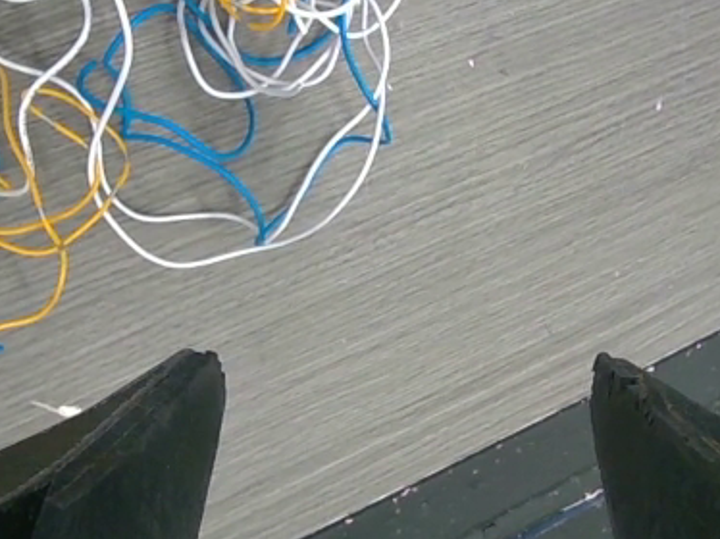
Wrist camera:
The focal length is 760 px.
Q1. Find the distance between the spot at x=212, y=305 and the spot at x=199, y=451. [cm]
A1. 15.6 cm

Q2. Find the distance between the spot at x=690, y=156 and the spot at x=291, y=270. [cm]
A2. 19.0 cm

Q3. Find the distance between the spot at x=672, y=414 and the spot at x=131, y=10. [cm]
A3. 21.2 cm

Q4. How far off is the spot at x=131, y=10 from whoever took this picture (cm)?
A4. 24.8 cm

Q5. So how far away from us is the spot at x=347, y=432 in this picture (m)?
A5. 0.324 m

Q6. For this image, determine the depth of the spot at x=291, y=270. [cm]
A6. 29.2 cm

